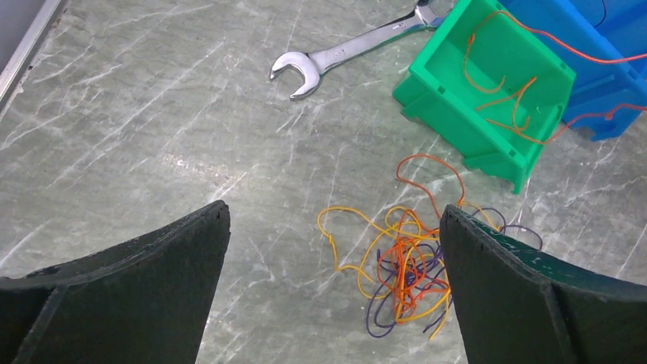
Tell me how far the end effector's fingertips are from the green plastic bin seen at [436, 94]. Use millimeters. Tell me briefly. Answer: 204 mm in a straight line.
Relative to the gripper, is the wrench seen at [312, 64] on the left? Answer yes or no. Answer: Yes.
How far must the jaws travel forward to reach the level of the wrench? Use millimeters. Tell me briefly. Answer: About 228 mm.
